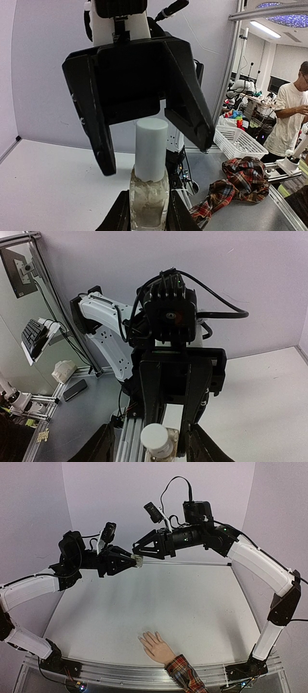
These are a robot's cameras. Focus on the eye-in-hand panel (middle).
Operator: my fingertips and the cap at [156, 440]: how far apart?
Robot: roughly 14mm
